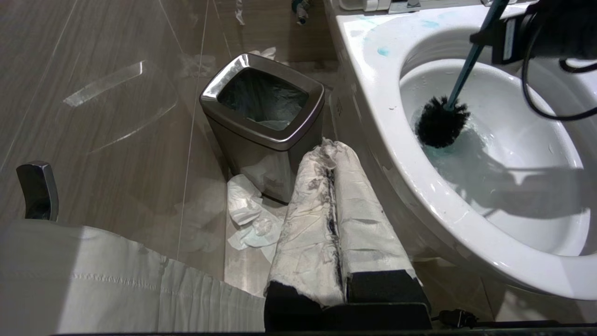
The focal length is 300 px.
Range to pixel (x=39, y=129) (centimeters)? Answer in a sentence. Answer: The distance between the lens and pixel (x=39, y=129) is 21.4 cm.
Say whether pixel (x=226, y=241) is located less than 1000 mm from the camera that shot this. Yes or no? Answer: Yes.
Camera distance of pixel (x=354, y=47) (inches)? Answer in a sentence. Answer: Pixel (x=354, y=47) has a depth from the camera of 19.4 in.
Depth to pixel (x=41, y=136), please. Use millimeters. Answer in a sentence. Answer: The distance from the camera to pixel (x=41, y=136) is 215 mm.
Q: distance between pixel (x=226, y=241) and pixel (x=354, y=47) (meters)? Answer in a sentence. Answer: In the real scene, pixel (x=226, y=241) and pixel (x=354, y=47) are separated by 0.513 m, point to point.
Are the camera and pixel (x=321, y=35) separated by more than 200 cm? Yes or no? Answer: No.
